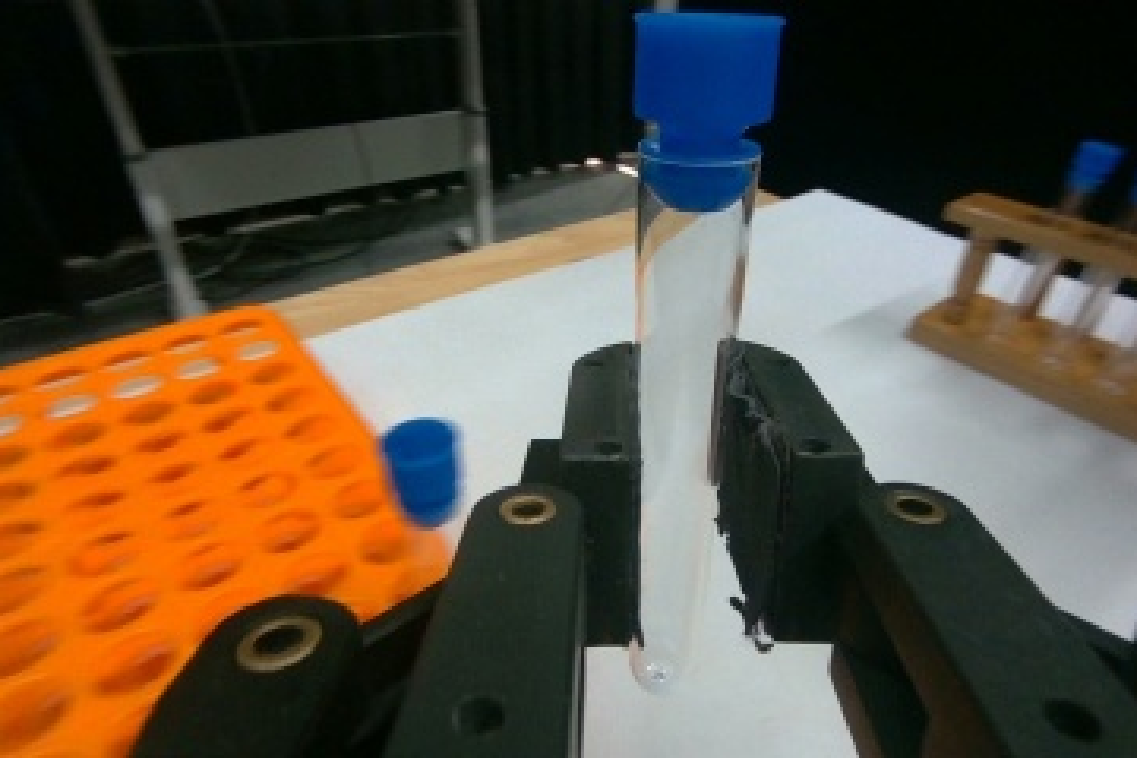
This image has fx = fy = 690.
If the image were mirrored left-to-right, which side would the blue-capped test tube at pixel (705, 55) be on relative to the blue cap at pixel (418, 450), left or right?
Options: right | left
left
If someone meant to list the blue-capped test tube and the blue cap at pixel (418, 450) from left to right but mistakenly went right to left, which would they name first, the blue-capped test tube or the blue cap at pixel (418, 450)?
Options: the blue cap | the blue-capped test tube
the blue-capped test tube
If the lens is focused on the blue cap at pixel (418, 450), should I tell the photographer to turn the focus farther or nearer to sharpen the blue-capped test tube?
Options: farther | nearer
nearer
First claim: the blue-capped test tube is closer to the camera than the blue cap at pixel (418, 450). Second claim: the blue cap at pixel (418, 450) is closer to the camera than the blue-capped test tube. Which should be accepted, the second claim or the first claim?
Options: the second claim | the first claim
the first claim
